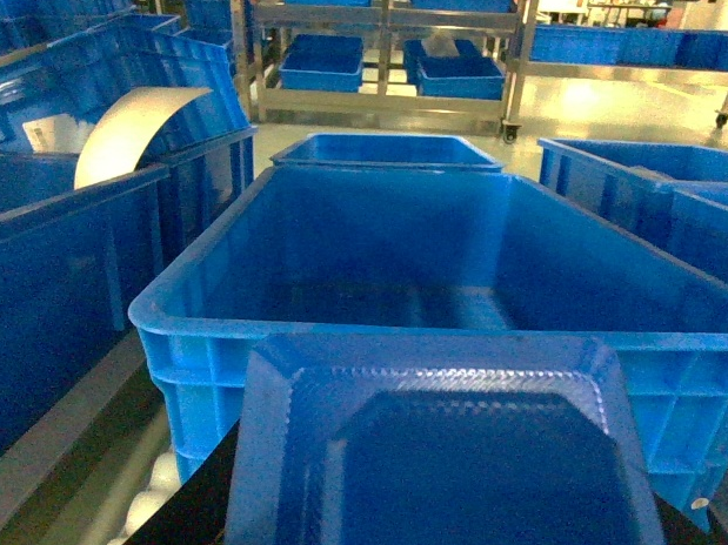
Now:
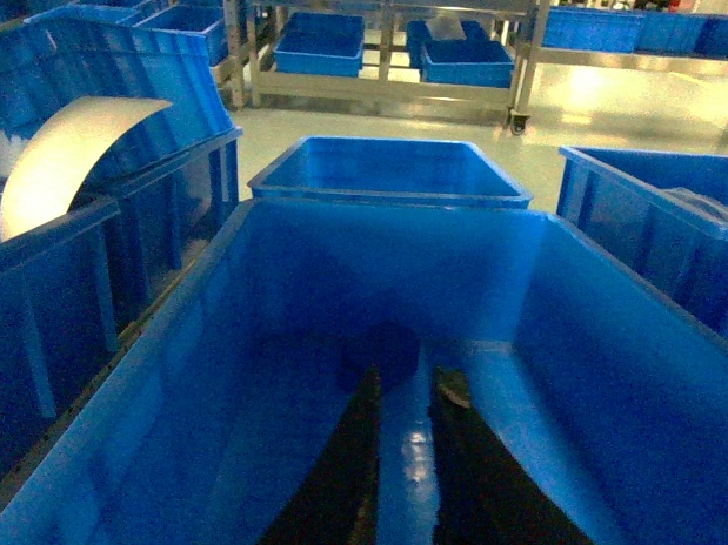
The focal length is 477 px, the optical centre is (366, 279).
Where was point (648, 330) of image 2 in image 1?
[581, 238]
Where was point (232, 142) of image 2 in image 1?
[249, 138]
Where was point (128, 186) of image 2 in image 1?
[173, 159]
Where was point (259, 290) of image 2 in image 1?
[281, 240]
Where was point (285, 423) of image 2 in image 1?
hidden
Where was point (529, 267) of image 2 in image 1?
[503, 219]
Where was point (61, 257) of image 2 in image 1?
[130, 203]
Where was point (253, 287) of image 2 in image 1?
[277, 234]
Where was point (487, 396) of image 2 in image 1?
[469, 321]
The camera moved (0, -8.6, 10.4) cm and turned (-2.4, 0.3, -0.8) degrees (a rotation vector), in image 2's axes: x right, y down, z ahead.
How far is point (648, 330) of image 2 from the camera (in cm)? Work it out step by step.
Same point in image 1: (581, 238)
Lens distortion: small
Corrected for the turn = (581, 238) rotated by (2.4, -0.3, 0.8) degrees = (580, 221)
Shift in y = 221 - 330 = -109 px
Pixels from centre = 221 - 279 = -58 px
Depth = (focal length · move down - pixels from centre · move ahead) / shift = (477 · (-8.6) - (-58) · 10.4) / (-109) = (-4102.2 - (-603.2)) / (-109) = -3499 / (-109) = 32.1 cm
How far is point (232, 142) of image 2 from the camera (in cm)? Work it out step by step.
Same point in image 1: (249, 138)
Lens distortion: small
Corrected for the turn = (249, 138) rotated by (2.4, -0.3, 0.8) degrees = (247, 114)
Shift in y = 114 - 142 = -28 px
Pixels from centre = 114 - 279 = -165 px
Depth = (focal length · move down - pixels from centre · move ahead) / shift = (477 · (-8.6) - (-165) · 10.4) / (-28) = (-4102.2 - (-1716)) / (-28) = -2386.2 / (-28) = 85.2 cm
